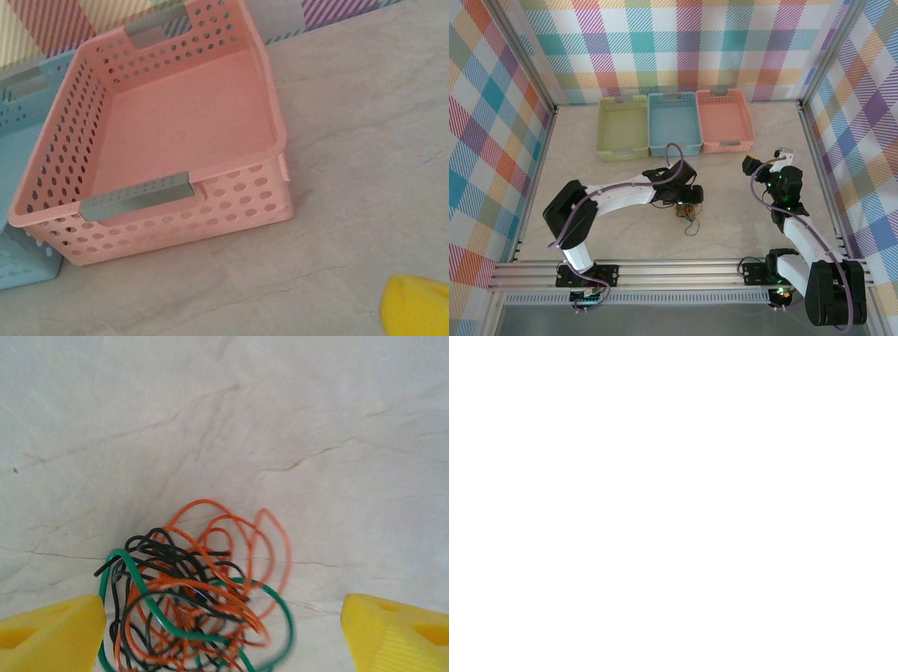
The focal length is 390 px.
How long is a straight line from the fingertips to the baskets at <186, 121> (cm)? Tell me briefly.
It measures 34.1 centimetres.
How far do I shift left or right to line up with the pink basket at <195, 210> (cm)? Tell me briefly.
Just about 0.8 centimetres right.
